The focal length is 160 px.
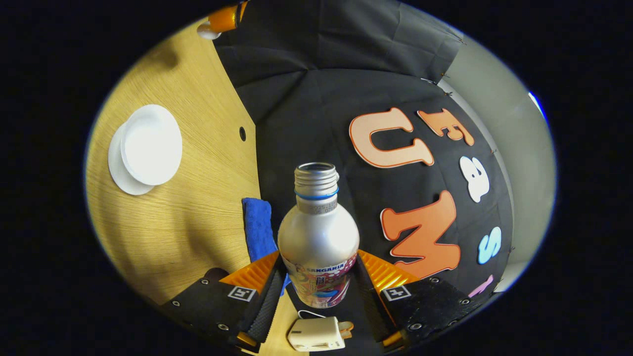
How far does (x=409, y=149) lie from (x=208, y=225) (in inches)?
25.48

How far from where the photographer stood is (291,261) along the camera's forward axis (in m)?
0.098

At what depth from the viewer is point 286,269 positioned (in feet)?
0.402

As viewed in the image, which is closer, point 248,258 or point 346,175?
point 248,258

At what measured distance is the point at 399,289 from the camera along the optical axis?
61 millimetres

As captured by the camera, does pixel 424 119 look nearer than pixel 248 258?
No

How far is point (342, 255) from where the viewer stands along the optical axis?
0.093 metres

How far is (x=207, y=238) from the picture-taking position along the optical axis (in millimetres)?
201

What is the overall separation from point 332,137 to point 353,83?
41.2 cm

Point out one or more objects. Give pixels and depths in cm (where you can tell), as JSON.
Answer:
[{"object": "silver water bottle", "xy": [318, 232]}, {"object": "blue cloth", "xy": [257, 228], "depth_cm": 35.3}, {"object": "teacup", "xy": [151, 144]}]

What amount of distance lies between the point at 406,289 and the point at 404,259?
0.451 meters

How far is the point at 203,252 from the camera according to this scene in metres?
0.173

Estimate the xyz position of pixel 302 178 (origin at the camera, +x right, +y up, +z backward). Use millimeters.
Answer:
(-8, 2, -89)

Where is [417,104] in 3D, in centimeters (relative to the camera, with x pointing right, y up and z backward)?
(53.7, 47.4, -63.0)

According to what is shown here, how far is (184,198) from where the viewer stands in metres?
0.178

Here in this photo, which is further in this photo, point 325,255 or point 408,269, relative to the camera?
point 408,269

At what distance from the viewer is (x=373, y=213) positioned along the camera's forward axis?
458 mm
